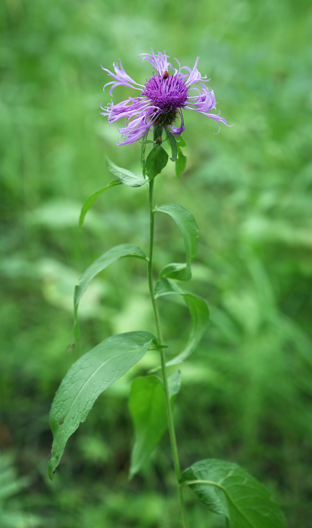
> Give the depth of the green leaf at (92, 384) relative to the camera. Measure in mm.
That's 220mm.
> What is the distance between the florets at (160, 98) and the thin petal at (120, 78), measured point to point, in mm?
roughly 29mm
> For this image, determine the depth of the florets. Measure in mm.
Estimated at 225mm.
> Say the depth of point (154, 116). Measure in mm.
224mm.
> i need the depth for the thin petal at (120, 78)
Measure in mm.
242mm from the camera.
